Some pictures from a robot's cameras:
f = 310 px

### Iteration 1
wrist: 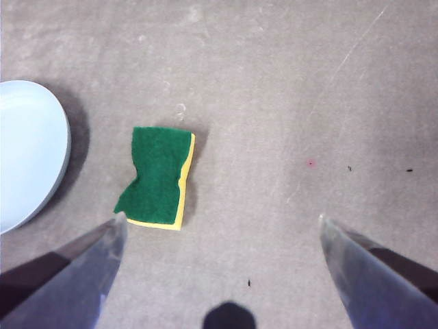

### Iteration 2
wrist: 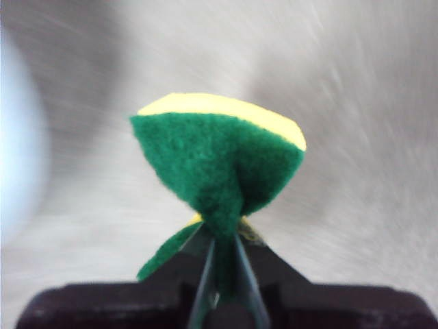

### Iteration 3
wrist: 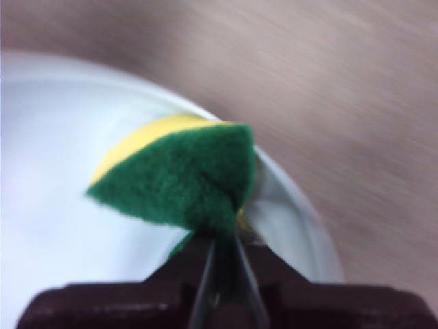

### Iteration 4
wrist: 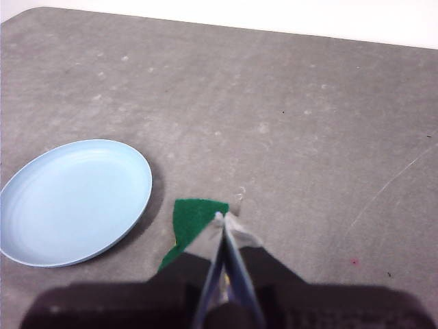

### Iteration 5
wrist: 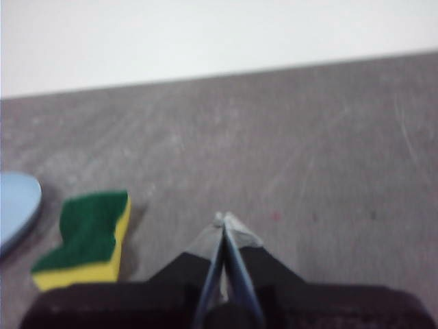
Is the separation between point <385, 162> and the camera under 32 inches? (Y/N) Y
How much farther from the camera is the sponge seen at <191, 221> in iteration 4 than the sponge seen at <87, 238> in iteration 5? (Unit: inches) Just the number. 3.2
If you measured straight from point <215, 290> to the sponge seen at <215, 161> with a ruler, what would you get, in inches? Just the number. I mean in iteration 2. 1.9
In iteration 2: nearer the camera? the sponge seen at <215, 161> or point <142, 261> sponge seen at <215, 161>
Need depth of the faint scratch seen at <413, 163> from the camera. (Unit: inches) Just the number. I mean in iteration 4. 17.4
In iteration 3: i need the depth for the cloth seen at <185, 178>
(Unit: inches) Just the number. 4.4
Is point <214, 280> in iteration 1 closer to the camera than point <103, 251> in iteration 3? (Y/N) N
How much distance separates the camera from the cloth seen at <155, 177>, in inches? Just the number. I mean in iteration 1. 12.4
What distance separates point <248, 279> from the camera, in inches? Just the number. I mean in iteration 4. 3.2
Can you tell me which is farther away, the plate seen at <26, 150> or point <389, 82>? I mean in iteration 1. plate seen at <26, 150>
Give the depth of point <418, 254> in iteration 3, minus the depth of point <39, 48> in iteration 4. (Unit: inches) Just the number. -19.5
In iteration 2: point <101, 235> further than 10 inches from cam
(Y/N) N
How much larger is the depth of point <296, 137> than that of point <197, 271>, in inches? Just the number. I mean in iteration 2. 1.4
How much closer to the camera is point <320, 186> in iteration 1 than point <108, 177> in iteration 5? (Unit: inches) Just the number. 4.5
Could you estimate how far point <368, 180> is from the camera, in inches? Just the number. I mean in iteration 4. 16.7
